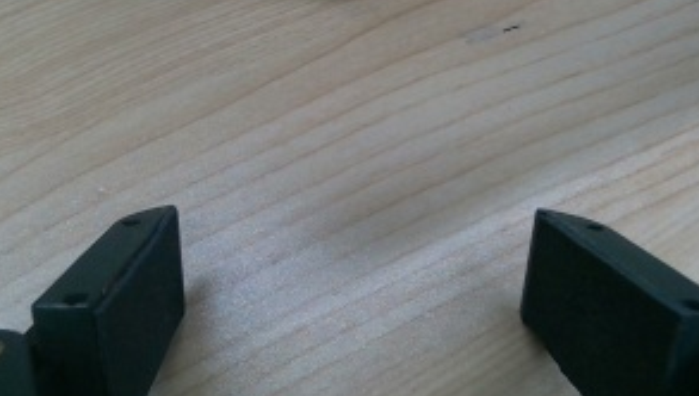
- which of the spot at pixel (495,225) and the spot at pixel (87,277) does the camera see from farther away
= spot at pixel (495,225)
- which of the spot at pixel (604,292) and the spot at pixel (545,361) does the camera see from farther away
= spot at pixel (545,361)
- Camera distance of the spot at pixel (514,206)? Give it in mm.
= 122
